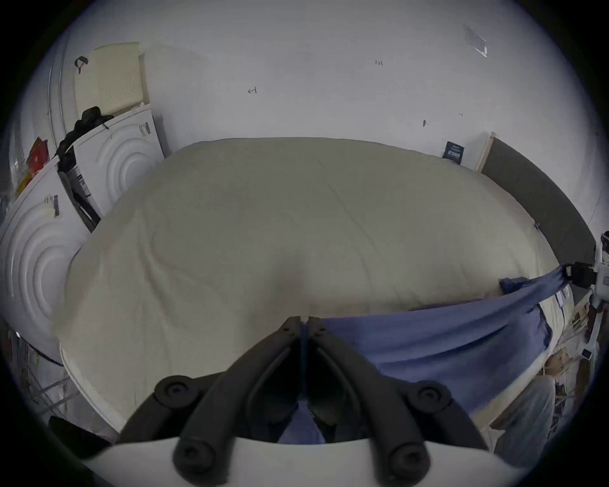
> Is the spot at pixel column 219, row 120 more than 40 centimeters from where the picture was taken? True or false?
true
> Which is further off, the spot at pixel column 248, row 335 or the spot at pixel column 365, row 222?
The spot at pixel column 365, row 222, it's more distant.
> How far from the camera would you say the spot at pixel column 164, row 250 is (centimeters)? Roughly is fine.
Approximately 28 centimeters.
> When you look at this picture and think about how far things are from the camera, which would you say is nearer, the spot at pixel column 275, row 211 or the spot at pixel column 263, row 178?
It looks like the spot at pixel column 275, row 211 is nearer.
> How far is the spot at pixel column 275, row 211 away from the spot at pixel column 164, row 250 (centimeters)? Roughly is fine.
Around 24 centimeters, point to point.
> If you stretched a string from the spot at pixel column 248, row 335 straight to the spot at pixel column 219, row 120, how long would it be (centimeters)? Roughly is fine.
Best guess: 108 centimeters.
